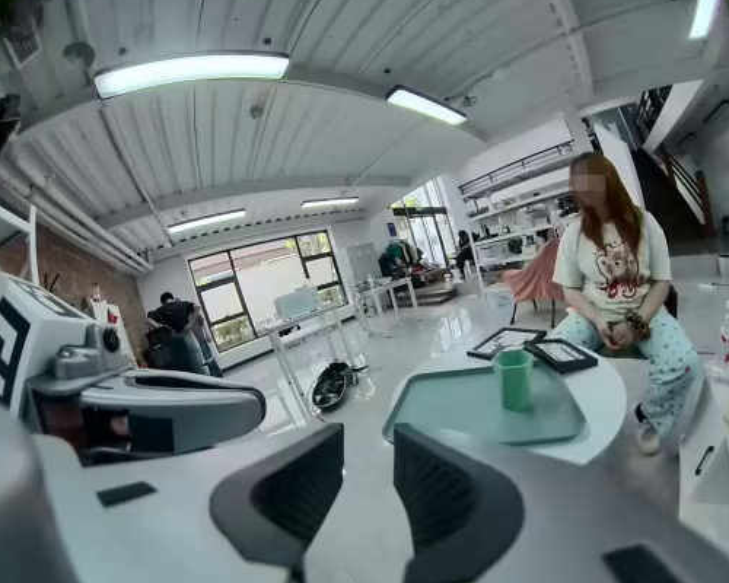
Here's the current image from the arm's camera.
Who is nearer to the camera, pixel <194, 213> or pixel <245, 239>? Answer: pixel <194, 213>
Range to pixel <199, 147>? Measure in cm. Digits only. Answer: 185
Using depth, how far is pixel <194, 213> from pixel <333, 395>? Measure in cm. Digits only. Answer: 356
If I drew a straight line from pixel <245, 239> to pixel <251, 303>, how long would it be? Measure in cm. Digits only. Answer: 143
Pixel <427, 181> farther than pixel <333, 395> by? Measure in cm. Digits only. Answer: 261
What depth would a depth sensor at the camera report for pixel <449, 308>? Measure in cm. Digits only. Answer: 370
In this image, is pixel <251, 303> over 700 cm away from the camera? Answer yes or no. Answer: no
